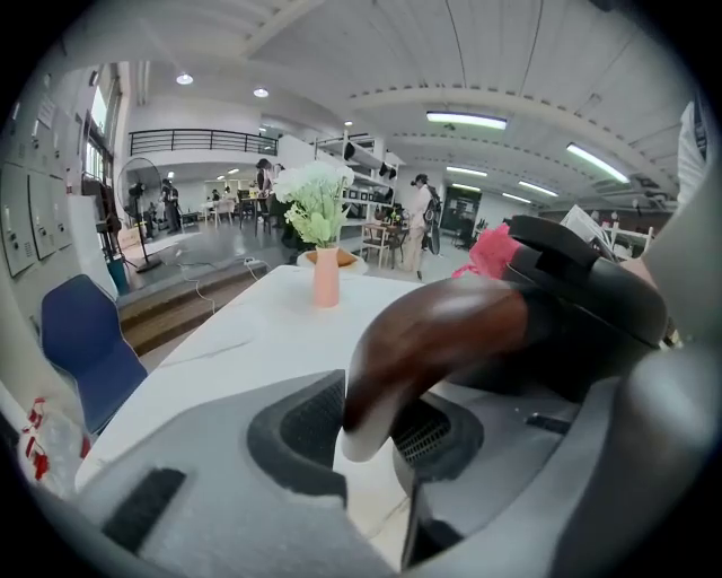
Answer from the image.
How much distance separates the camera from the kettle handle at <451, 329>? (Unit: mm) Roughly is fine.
59 mm
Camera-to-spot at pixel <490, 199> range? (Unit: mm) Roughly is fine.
4322 mm
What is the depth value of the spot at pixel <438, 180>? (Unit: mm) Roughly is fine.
4569 mm
